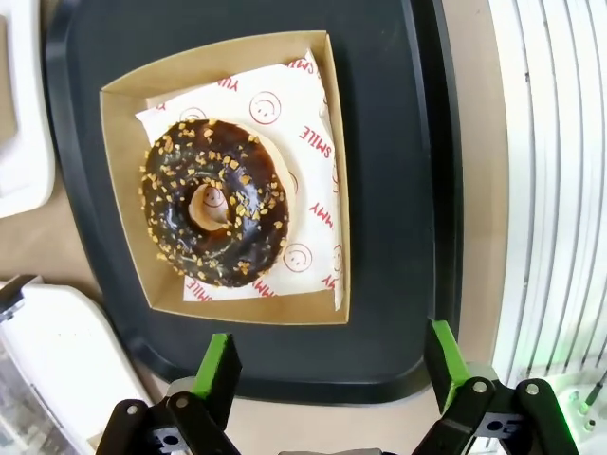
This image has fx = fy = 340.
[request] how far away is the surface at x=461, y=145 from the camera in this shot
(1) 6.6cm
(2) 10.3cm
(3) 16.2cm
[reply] 3
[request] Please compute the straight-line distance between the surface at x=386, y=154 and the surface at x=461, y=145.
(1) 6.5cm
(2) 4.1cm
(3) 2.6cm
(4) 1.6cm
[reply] 2
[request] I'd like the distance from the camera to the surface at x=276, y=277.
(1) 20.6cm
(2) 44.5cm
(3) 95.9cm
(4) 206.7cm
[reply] 1
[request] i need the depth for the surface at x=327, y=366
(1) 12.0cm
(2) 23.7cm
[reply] 2
